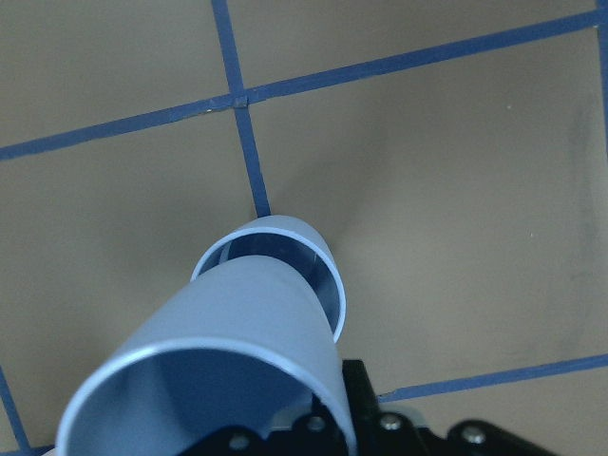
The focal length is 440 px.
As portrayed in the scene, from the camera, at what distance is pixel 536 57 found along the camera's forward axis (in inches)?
11.19

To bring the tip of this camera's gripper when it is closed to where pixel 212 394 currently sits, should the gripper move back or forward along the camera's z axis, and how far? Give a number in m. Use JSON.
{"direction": "forward", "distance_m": 0.020}

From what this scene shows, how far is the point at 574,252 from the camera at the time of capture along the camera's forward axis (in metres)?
0.307

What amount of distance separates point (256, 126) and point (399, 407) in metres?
0.230

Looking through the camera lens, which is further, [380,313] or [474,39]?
[380,313]

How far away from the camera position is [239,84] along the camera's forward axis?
0.975 feet

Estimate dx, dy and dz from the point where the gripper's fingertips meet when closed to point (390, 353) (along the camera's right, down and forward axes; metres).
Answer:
(0.051, 0.036, 0.169)

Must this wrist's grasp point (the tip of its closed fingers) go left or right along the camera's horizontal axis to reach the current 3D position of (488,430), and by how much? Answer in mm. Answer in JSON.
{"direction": "right", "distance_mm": 32}

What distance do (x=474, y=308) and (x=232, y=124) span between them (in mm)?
215

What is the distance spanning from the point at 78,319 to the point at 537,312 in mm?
340

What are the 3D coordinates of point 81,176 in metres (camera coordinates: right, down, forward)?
(-0.160, -0.037, 0.315)

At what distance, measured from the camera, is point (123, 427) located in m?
0.146

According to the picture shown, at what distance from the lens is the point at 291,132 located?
301mm

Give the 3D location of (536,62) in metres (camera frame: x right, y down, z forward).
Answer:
(0.149, -0.107, 0.285)

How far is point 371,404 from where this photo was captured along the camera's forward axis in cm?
12.6

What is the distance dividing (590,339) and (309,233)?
0.224 m

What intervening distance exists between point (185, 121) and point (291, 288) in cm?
18.1

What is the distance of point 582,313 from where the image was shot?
315 millimetres

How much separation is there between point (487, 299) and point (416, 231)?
0.238ft

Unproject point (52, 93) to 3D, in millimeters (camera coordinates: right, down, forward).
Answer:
(-175, -93, 304)

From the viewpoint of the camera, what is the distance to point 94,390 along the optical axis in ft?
0.409

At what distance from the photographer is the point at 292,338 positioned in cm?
12.7

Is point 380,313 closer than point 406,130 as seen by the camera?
No

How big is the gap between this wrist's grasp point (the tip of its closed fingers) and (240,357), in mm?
51

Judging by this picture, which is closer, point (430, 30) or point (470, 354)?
point (430, 30)
